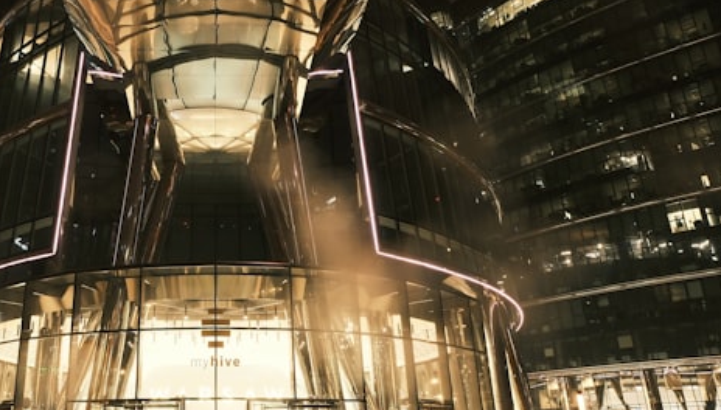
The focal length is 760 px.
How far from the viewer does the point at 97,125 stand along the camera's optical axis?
98.1 feet

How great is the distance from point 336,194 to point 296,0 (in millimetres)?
10181

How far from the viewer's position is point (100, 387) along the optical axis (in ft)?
82.2

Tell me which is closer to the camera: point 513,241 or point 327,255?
point 327,255

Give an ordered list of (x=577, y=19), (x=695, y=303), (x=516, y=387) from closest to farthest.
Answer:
(x=516, y=387), (x=695, y=303), (x=577, y=19)

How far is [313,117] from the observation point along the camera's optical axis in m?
31.7

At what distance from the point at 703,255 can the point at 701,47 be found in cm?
1671

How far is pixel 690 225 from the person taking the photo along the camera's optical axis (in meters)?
64.9

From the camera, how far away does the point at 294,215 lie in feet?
93.0

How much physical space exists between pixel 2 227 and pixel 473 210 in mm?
20986

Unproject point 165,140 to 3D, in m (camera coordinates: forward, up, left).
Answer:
(27.46, 2.35, 7.21)

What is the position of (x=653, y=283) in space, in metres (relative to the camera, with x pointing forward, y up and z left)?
(65.84, -5.68, -22.02)

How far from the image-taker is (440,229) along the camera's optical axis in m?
33.2

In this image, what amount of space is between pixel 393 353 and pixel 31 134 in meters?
17.3

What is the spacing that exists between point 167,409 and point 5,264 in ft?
28.8

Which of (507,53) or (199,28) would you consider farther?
(507,53)

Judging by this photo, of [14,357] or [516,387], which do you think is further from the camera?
[516,387]

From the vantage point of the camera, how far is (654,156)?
6791 centimetres

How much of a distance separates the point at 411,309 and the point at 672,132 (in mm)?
44020

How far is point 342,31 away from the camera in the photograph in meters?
26.0

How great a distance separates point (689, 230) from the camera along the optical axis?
2554 inches

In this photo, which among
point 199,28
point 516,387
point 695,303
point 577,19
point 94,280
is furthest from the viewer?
point 577,19

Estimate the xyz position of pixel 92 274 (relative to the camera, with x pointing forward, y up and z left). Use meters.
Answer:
(26.48, -2.51, 9.55)
